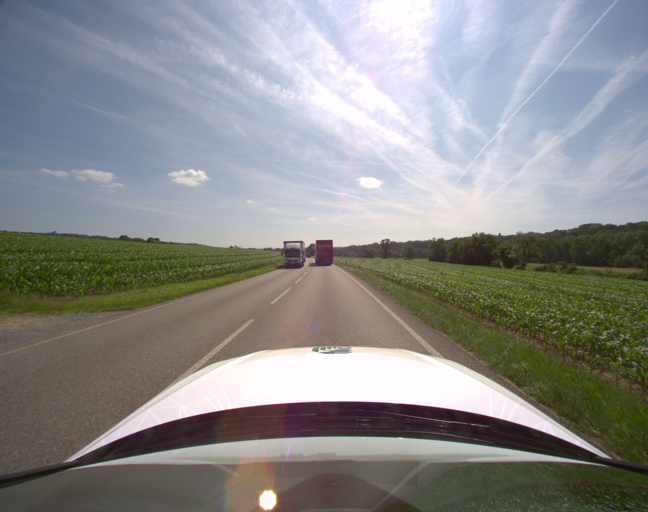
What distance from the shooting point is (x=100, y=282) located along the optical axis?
34.6ft

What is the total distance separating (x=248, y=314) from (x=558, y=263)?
297 feet

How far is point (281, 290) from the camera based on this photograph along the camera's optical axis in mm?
10876

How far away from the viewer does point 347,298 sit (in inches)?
339

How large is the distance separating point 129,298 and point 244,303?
4547 millimetres

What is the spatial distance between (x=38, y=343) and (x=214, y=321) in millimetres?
3031

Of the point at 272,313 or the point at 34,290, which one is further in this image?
the point at 34,290

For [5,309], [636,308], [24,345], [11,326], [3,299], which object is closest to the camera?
[24,345]

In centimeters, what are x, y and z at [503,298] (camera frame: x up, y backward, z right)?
(-204, -1148, 826)

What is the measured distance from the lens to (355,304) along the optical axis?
24.4 feet

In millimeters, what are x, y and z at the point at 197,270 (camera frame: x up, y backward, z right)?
(-1215, -19156, -10341)

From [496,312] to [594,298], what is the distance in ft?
26.1

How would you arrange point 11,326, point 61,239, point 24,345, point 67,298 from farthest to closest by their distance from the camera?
point 61,239 → point 67,298 → point 11,326 → point 24,345

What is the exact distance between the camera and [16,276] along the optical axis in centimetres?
957

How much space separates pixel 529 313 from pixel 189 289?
12.7m

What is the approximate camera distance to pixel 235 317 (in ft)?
20.2

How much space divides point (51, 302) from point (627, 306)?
21.6m

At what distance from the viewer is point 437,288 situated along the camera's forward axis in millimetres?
13219

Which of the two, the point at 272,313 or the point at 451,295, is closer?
the point at 272,313

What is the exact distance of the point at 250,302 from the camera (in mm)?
8185

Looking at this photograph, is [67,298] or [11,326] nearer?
[11,326]

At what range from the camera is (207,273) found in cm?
1945

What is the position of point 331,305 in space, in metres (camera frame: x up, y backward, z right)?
(-1.55, -7.53, 0.09)
